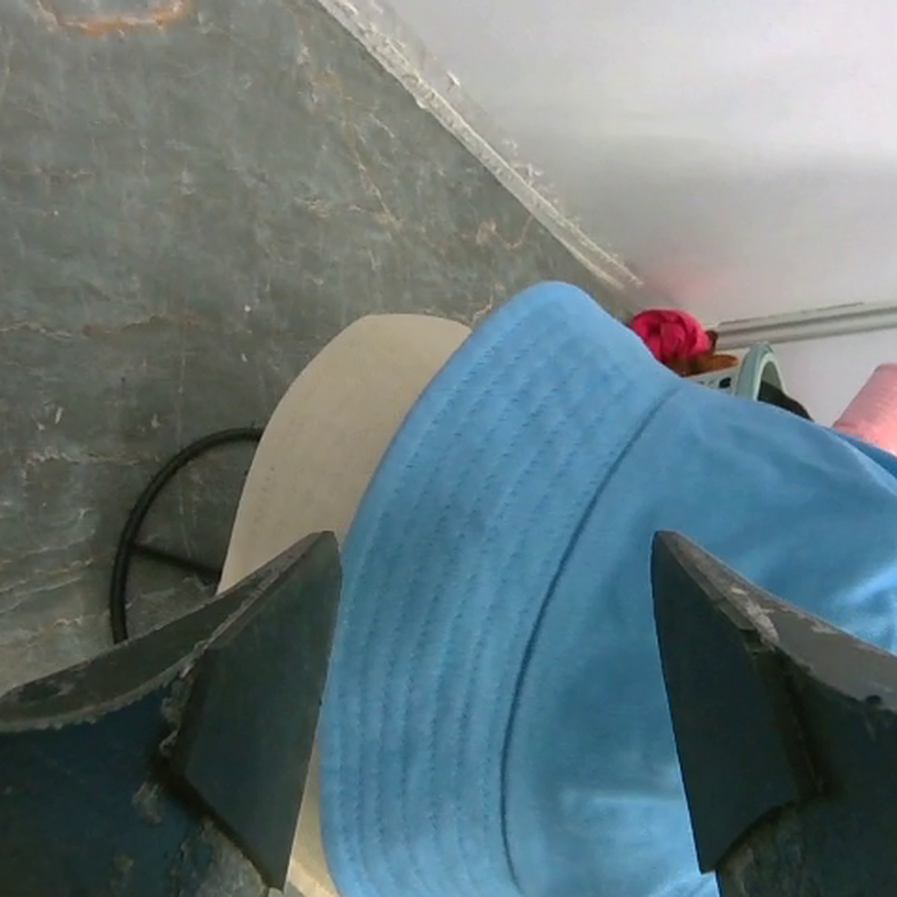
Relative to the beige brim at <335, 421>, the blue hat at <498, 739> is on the right in the image.
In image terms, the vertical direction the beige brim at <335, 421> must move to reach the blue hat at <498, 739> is down.
